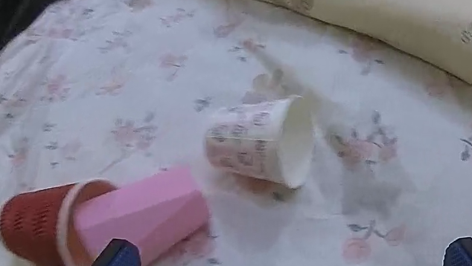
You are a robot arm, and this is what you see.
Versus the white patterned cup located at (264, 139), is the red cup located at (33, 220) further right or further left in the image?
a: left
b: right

a

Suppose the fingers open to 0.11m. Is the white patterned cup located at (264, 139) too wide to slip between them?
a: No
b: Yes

a

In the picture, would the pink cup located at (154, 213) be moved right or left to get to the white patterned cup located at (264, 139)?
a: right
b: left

a

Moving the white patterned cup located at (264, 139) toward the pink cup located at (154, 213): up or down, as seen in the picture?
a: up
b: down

b

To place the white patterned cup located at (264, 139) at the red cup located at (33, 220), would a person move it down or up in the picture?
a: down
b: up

a

